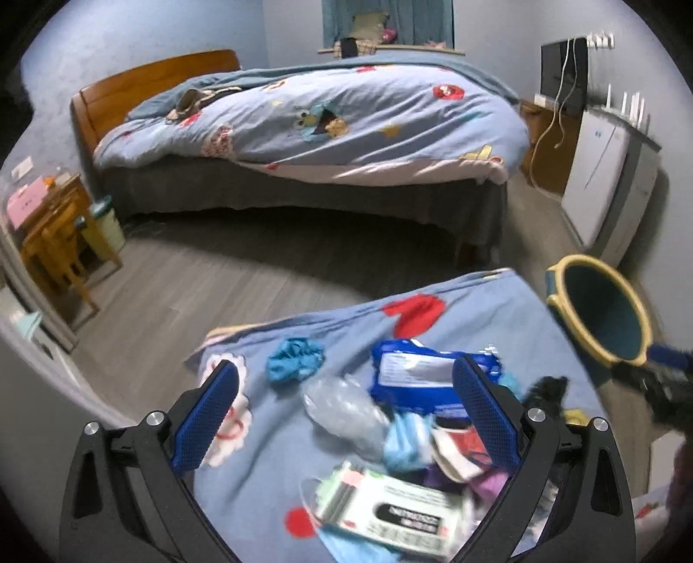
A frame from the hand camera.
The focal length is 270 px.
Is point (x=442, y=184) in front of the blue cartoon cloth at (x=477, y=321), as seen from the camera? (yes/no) No.
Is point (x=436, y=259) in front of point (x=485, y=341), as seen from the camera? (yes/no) No.
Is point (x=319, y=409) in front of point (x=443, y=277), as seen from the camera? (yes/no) Yes.
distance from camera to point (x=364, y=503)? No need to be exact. About 18cm.
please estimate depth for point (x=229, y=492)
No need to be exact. About 20cm.
